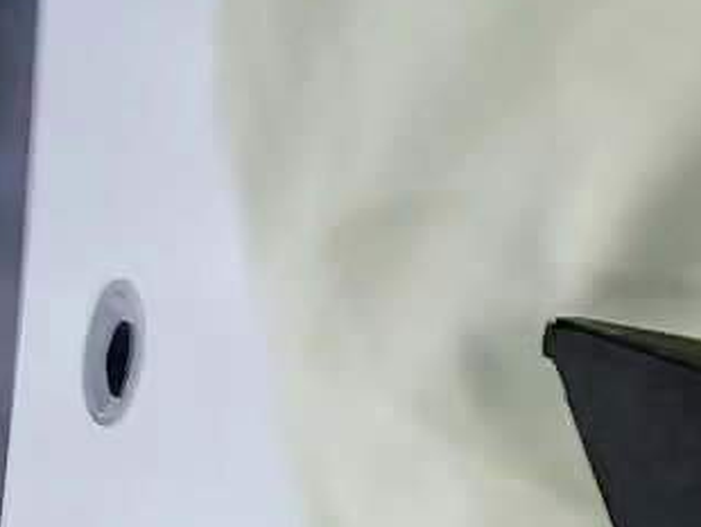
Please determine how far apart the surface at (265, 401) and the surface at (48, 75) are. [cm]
36.3 cm
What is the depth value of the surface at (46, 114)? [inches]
18.2 in
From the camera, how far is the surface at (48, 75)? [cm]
47.4 cm
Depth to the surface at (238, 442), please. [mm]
225 mm
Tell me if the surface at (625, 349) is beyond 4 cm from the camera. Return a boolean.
true
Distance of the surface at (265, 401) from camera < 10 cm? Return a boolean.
false
